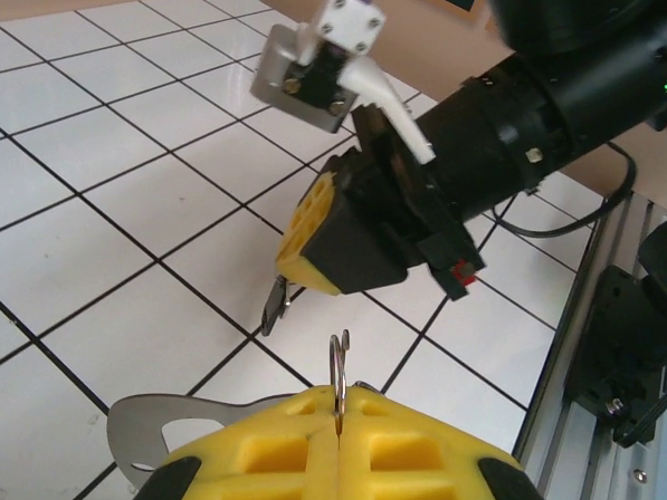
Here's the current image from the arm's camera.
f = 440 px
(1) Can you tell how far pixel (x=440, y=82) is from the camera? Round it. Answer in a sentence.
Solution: I'd say 28 inches.
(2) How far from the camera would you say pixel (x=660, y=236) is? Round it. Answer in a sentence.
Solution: I'd estimate 14 inches.
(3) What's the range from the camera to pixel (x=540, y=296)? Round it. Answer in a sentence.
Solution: The camera is 17 inches from pixel (x=540, y=296).
